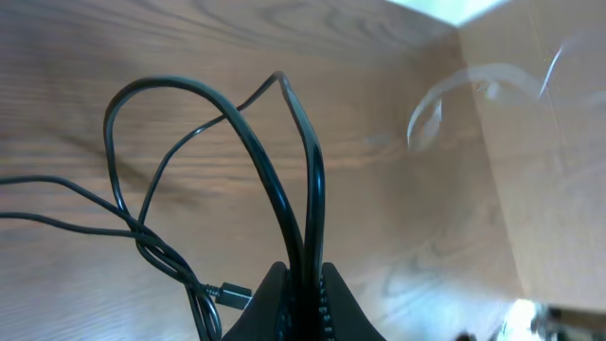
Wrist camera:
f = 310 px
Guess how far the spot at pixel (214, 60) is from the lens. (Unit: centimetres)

38 cm

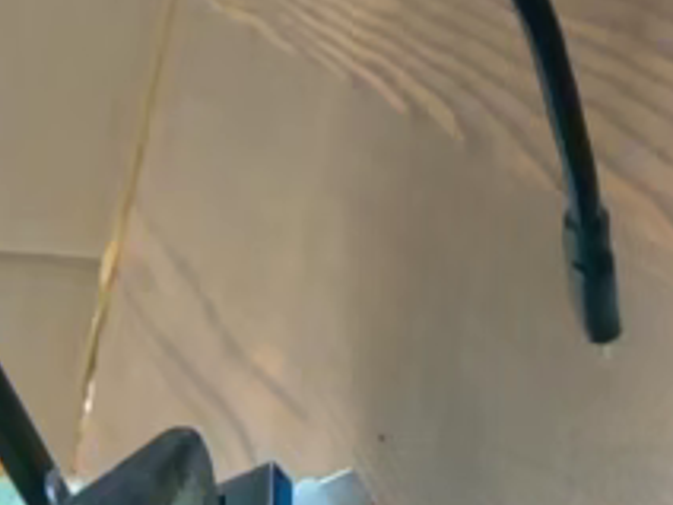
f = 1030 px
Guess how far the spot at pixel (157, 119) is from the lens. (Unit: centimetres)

92 cm

